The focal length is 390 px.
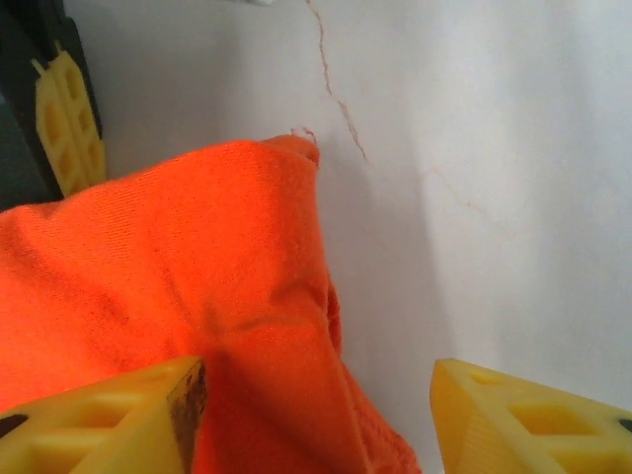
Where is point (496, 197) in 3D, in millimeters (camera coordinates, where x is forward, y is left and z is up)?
(165, -78, 17)

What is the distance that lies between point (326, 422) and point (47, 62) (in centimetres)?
12.0

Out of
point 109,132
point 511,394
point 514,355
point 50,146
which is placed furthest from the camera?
point 514,355

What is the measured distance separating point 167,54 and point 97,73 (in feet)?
0.09

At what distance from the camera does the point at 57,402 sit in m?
0.07

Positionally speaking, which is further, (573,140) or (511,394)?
(573,140)

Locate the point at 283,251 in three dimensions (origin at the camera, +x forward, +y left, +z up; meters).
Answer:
(0.101, 0.008, -0.004)

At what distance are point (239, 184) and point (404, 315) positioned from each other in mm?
95

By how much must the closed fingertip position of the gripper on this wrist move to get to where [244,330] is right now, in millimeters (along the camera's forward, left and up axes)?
(2, 19, 10)

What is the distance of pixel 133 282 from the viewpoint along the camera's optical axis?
95 millimetres

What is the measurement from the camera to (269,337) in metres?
0.10

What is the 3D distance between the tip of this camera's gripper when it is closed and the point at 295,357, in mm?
7

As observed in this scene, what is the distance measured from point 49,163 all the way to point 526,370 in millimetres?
190

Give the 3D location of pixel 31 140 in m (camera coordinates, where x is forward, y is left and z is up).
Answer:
(0.088, 0.065, 0.022)

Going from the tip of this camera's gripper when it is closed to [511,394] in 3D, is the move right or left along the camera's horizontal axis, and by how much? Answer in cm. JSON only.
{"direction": "right", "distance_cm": 3.6}

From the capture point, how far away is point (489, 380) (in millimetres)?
78

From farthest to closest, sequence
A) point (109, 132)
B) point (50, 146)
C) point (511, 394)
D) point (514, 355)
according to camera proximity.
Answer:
point (514, 355) → point (109, 132) → point (50, 146) → point (511, 394)

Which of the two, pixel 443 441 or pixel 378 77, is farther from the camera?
pixel 378 77

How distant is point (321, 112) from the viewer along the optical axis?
15.5 cm

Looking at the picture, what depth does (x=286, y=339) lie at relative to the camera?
3.80 inches

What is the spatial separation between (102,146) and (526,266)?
0.584 feet

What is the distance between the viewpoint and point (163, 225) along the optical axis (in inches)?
3.80

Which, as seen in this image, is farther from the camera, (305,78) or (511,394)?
(305,78)

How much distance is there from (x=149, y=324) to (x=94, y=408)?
0.089 ft

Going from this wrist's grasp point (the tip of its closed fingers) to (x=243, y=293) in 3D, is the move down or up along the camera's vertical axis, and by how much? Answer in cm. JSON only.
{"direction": "up", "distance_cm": 1.9}

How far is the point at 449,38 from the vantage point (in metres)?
0.16

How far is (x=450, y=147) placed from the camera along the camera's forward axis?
16.2cm
